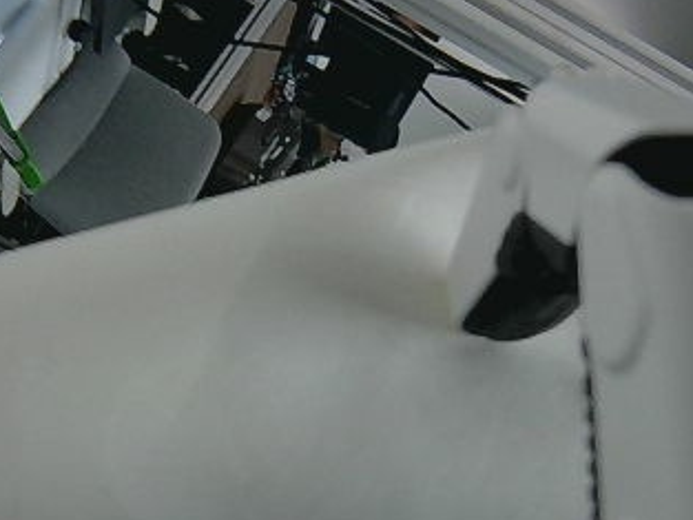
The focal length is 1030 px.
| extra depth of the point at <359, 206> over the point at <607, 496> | 2.4 inches |
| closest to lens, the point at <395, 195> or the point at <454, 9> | The point at <395, 195> |
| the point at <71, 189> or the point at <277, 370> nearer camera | The point at <277, 370> |
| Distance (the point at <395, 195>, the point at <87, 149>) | 77.9 inches |
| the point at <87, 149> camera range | 80.7 inches |
